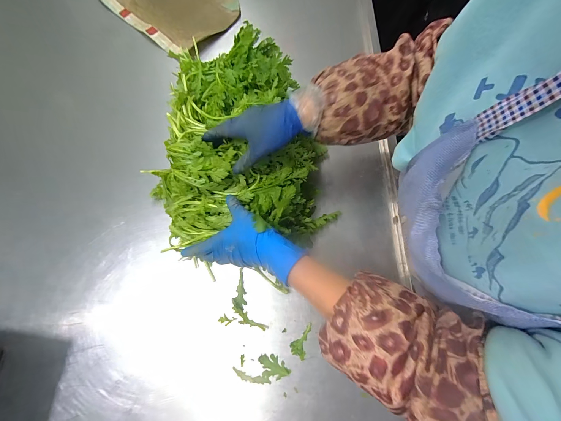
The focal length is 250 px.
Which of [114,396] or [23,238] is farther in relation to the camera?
[23,238]

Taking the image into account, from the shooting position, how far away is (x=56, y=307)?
45.9cm

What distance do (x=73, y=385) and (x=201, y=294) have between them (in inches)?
9.95

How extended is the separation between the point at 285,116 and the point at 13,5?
105.8cm

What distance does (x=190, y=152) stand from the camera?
1.274ft

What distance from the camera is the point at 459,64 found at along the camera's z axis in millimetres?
238

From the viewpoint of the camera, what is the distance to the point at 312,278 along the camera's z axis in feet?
0.98

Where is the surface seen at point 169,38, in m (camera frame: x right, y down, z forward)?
(-0.272, -0.421, 0.614)

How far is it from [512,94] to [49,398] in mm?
732

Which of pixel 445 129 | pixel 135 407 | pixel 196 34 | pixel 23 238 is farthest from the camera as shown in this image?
pixel 196 34

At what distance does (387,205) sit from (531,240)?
13.45 inches

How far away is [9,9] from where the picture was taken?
30.11 inches

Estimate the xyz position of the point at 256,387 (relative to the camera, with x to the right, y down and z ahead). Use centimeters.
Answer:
(-4.1, 29.5, 41.7)

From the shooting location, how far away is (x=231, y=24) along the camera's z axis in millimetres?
623

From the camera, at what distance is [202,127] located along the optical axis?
0.44m

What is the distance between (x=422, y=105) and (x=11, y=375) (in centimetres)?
76.7

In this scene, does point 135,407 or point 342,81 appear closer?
point 342,81

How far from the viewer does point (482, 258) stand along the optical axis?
0.666 feet

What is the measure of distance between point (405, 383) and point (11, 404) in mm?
618

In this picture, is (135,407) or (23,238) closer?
(135,407)

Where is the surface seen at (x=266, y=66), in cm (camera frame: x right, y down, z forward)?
(-2.3, -23.7, 41.2)

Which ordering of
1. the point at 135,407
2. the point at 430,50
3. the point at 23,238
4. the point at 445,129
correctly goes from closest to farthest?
the point at 445,129 < the point at 430,50 < the point at 135,407 < the point at 23,238

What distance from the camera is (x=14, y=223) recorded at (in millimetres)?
516
